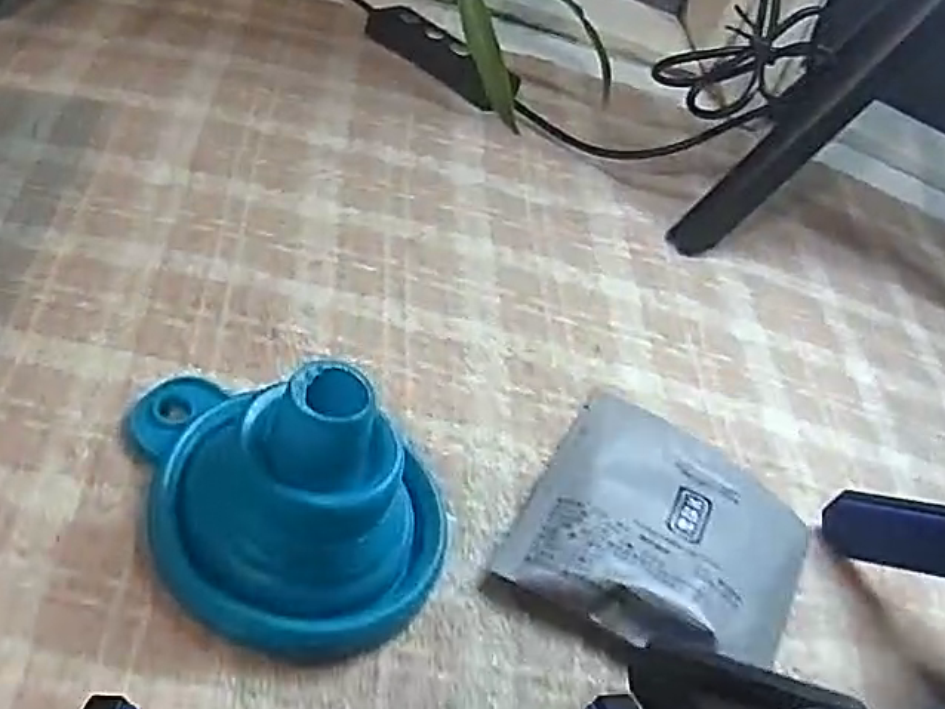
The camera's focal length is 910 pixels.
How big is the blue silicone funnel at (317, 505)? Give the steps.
Physical size ≈ 6.3 cm
Edges: (147, 538), (434, 484)
Size in pixels = sqrt((434 - 147)^2 + (538 - 484)^2) = 292 px
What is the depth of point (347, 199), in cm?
26.8
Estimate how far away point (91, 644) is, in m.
0.166
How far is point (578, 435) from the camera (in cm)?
22.2
